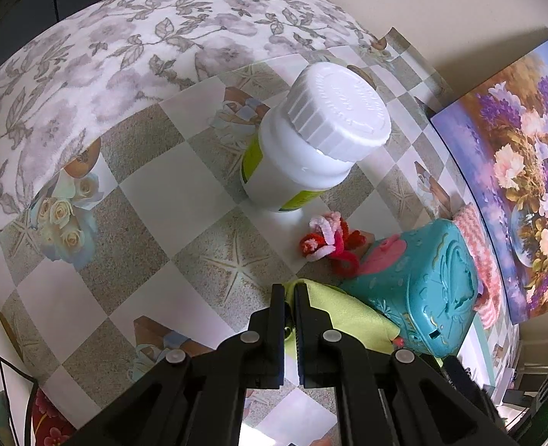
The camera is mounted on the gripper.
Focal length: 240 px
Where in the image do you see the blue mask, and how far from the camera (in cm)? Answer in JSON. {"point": null, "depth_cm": null}
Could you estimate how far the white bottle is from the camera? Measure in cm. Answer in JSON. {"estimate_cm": 10}
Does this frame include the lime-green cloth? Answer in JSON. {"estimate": true}
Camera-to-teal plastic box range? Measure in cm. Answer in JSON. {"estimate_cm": 11}
